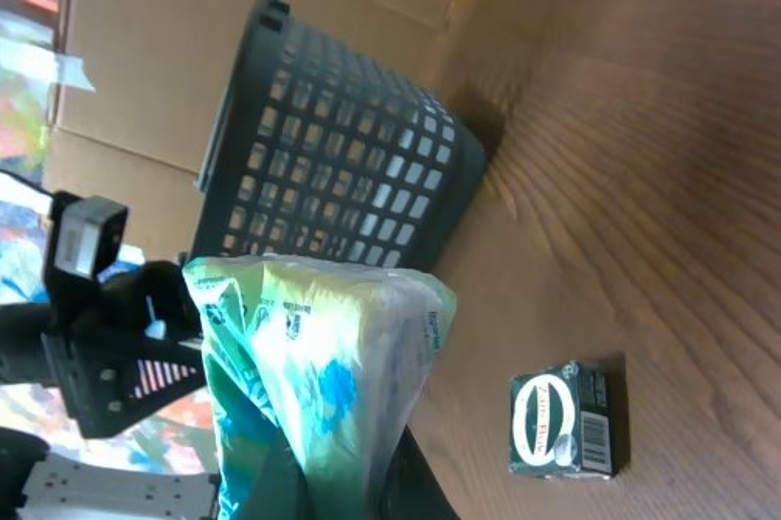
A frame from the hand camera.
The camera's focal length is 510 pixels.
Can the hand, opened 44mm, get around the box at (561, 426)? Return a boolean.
false

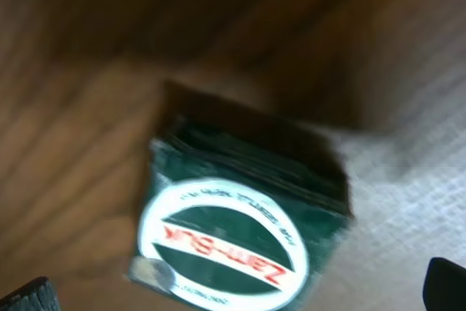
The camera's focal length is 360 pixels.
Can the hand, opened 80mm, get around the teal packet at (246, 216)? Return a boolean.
true

